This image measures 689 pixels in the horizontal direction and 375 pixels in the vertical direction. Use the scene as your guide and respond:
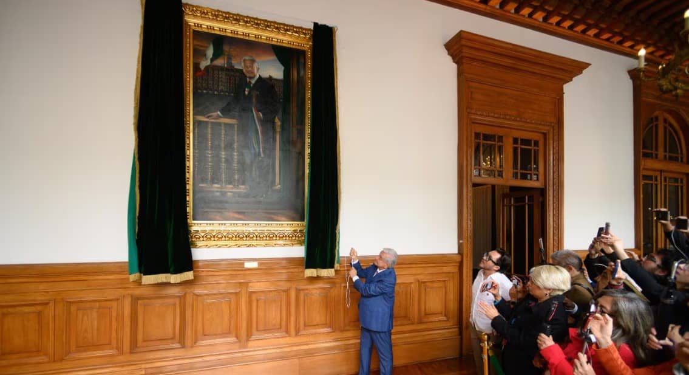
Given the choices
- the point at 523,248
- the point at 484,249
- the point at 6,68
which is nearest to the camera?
the point at 6,68

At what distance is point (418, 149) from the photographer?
522 centimetres

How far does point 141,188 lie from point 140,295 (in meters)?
1.02

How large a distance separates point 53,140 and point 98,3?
1.36 meters

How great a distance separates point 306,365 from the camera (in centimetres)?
447

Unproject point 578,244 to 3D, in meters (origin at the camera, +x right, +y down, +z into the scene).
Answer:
(3.68, 0.89, 6.38)

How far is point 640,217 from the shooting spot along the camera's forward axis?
6.92 meters

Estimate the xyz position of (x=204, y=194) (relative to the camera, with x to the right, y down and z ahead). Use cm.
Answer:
(-142, 7, 415)

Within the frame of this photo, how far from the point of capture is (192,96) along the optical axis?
414 cm

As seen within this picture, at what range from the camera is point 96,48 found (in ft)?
12.6

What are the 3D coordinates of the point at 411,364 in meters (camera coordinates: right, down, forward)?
(0.82, 2.16, 4.98)

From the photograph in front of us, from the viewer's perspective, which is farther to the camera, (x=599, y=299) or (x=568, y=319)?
(x=568, y=319)

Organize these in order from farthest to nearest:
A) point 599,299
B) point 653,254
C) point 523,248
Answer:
point 523,248
point 653,254
point 599,299

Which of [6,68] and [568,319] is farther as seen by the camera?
[6,68]

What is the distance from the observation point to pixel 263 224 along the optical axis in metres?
4.36

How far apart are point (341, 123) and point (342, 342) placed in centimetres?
253

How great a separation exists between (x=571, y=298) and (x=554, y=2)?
14.3ft

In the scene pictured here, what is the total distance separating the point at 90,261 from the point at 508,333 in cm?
364

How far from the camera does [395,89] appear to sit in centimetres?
509

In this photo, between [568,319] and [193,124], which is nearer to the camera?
[568,319]

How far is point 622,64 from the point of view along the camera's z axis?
697 cm

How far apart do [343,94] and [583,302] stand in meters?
3.18

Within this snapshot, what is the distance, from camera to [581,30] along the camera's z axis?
6.45 metres
